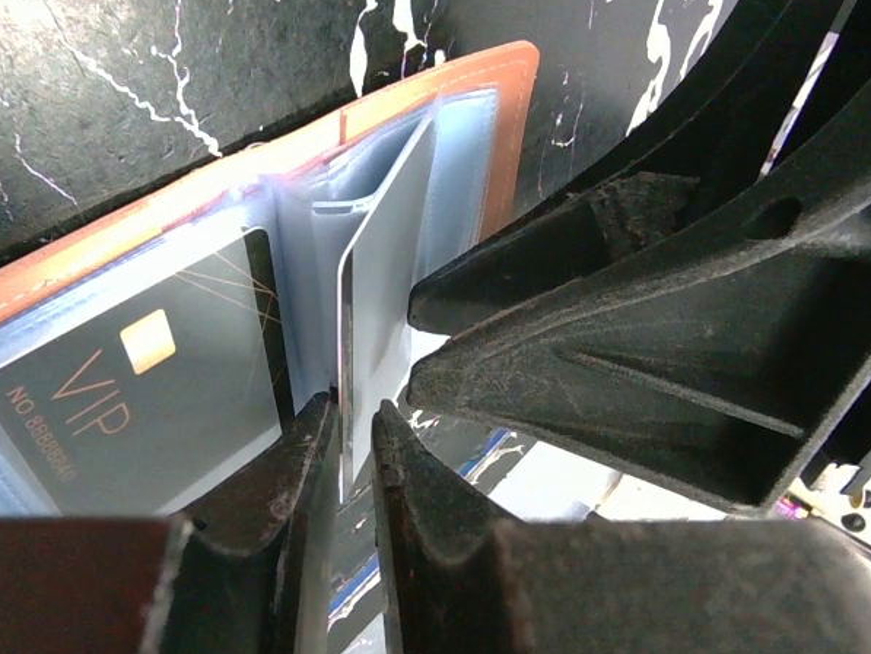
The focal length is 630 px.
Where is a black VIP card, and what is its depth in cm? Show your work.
Location: (148, 393)
Endpoints: (30, 465), (280, 328)
Size in pixels = √((280 − 30)² + (465 − 328)²) = 285 px
Physical size ≈ 5.8 cm
Distance = focal length × physical size / size in pixels = 630 × 5.8 / 285 = 12.8 cm
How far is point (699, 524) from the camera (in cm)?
3.4
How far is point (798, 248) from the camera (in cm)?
10.7
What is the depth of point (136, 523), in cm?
3.4
